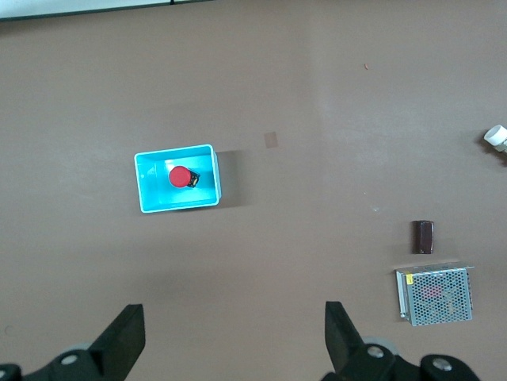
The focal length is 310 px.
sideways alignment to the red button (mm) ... left 123
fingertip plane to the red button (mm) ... 378
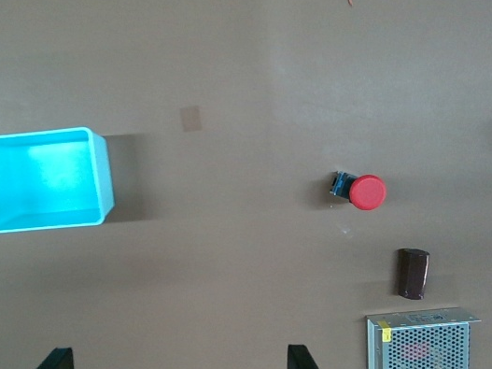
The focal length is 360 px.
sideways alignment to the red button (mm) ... right 183
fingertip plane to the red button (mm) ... 228
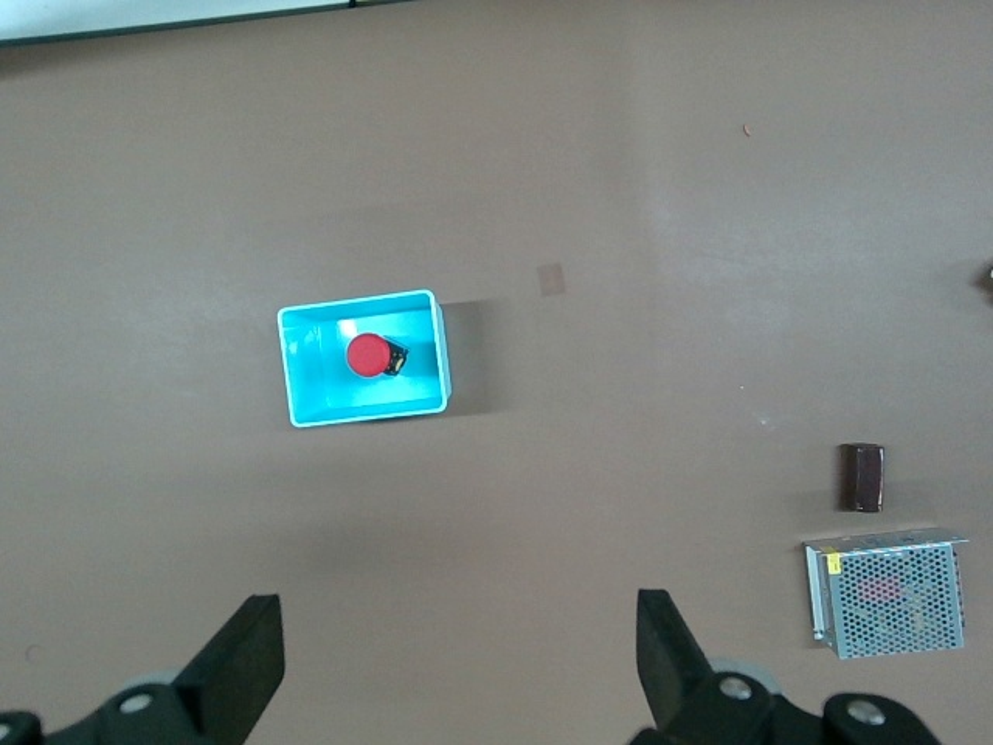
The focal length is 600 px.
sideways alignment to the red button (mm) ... left 104
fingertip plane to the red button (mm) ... 363
